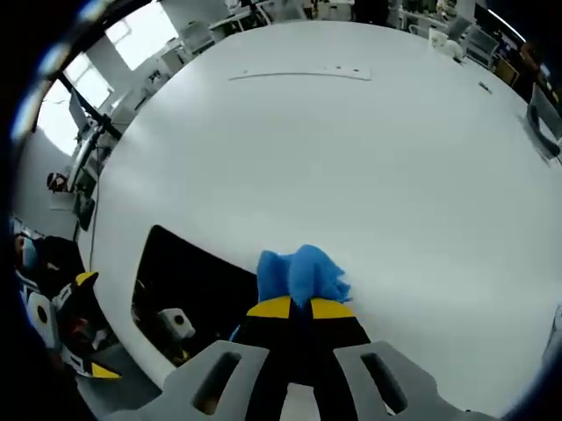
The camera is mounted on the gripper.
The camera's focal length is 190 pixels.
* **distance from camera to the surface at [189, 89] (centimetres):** 36.3
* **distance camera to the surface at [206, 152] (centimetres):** 23.8
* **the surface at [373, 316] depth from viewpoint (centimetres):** 13.3
